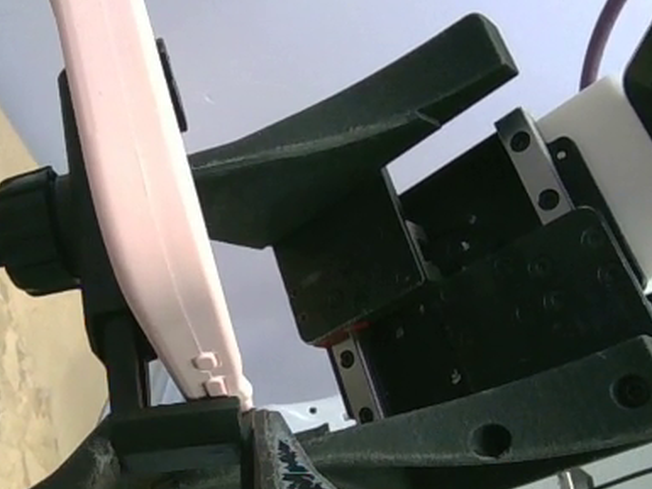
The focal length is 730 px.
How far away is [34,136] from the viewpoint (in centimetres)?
74.1

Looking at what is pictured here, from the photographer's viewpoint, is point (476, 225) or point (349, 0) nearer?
point (476, 225)

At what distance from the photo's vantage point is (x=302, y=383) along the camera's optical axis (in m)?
0.877

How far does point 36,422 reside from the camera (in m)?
0.534

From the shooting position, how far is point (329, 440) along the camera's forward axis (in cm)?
17.2

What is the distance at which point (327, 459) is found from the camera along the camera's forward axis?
0.170 meters

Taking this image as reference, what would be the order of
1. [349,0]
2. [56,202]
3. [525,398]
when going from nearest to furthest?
[56,202], [525,398], [349,0]

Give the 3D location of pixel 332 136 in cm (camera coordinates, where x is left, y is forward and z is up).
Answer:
(-0.1, 21.2, 3.0)

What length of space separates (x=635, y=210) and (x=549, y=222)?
0.022m

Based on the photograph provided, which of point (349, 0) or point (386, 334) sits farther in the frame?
point (349, 0)

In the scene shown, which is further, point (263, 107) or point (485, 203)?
point (263, 107)

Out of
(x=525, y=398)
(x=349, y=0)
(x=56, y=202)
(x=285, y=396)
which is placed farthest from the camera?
(x=285, y=396)

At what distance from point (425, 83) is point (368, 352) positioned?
85mm

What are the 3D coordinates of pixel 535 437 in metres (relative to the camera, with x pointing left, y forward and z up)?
(-0.048, 0.174, -0.045)

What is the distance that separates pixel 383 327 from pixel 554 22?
1.785 feet

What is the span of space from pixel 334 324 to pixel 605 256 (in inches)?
3.30

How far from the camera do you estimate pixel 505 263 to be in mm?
210

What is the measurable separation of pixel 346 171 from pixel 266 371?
0.674 meters

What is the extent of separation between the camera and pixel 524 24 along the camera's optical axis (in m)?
0.698

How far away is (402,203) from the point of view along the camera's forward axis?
0.801 ft

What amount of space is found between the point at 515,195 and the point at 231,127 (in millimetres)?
544

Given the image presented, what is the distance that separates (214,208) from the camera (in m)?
0.219

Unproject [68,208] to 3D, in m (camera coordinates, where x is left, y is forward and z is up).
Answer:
(0.055, 0.151, 0.008)
